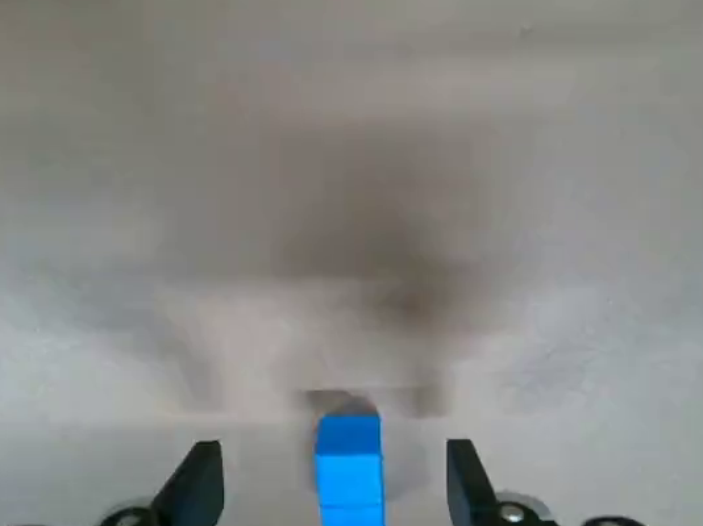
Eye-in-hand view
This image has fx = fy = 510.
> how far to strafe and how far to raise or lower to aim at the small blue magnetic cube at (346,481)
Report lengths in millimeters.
3mm right, 5mm down
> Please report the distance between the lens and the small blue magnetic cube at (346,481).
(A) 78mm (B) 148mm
B
